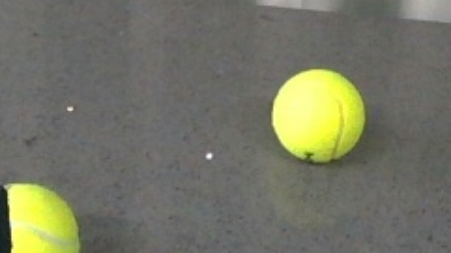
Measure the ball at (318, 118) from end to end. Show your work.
Real size ~ 6.6 cm
Edges: (318, 70), (318, 162)
Size in the image = 162 - 70 = 92 px
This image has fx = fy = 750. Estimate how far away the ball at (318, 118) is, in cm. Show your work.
Distance = focal length * real size / size in the image = 750 * 6.6 / 92 = 53.8 cm
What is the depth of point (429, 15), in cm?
74.9
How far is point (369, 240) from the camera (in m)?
0.489
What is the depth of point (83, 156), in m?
0.548
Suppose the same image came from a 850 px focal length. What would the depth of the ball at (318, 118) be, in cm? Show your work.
Distance = focal length * real size / size in the image = 850 * 6.6 / 92 = 61.0 cm
